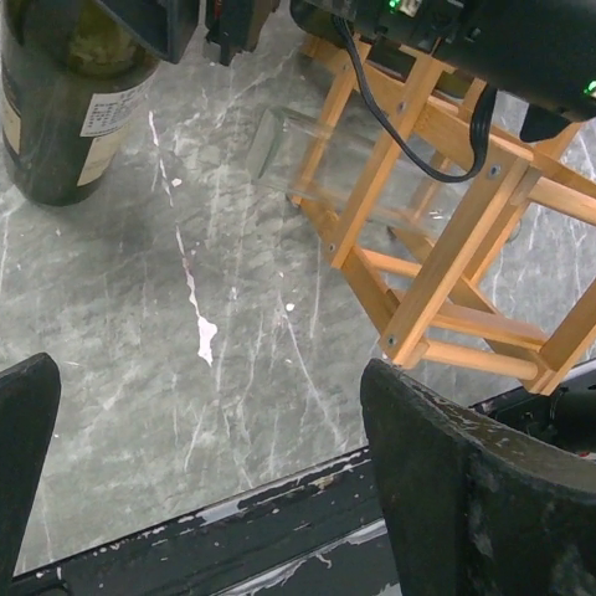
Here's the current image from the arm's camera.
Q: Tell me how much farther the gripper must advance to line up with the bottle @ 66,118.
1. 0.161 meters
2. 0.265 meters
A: 1.
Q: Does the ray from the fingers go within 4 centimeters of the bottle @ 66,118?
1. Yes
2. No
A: 2.
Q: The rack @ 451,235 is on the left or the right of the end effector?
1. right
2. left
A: 1.
